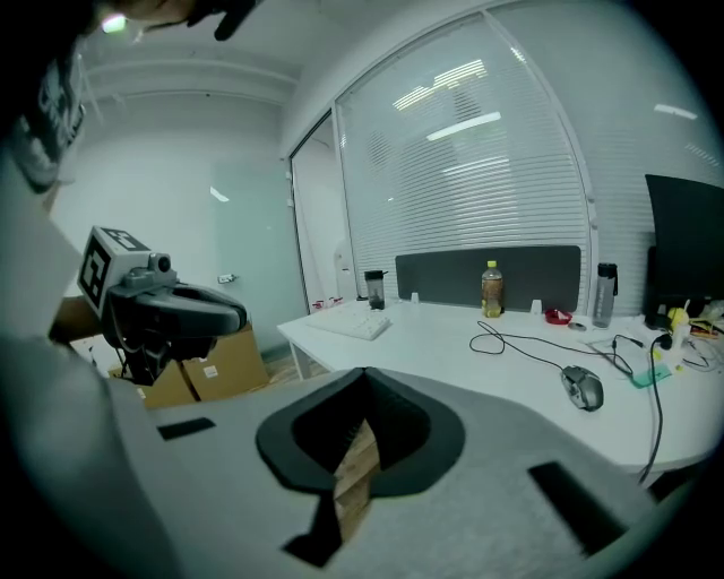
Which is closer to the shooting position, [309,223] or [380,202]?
[380,202]

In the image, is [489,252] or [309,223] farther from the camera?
[309,223]

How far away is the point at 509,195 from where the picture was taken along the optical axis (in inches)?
19.60

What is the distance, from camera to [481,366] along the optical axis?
0.319 metres

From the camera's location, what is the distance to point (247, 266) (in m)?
1.545

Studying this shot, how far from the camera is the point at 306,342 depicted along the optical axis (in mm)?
565

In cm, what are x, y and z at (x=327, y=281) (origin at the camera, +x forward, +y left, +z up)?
(239.8, 52.2, 6.1)

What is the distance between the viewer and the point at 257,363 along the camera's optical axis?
1300 mm

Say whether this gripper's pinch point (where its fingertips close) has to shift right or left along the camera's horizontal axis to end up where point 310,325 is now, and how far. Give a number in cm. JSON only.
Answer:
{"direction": "left", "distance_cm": 22.6}

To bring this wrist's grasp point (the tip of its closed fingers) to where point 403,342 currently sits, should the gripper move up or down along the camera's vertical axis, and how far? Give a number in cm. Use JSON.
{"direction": "down", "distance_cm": 12.0}

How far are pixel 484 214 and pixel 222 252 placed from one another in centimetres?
207.6

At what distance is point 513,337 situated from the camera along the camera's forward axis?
1.281ft

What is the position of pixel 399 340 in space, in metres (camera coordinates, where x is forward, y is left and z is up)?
(0.507, -0.111, -0.172)

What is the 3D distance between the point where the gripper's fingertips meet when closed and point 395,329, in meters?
0.510

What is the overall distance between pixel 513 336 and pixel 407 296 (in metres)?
0.542

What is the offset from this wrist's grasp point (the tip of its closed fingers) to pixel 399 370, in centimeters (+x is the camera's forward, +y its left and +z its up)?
(26.1, -9.0, -14.5)

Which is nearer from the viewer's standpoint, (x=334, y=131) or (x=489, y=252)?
(x=489, y=252)

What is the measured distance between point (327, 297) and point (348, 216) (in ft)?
4.863

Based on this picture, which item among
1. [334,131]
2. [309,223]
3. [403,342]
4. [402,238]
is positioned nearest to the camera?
[403,342]

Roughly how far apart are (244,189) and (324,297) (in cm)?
165.0

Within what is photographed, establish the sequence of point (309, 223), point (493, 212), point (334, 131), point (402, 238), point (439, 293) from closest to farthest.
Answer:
point (493, 212)
point (439, 293)
point (402, 238)
point (334, 131)
point (309, 223)

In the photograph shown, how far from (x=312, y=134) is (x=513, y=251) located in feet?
6.308

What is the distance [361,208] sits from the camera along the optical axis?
104.1 centimetres

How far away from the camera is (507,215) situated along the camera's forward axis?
52.5 cm

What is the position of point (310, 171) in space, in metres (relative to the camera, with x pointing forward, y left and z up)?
(2.130, 0.771, 1.642)

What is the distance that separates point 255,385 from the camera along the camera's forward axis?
127.5 cm

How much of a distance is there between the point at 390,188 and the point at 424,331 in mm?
771
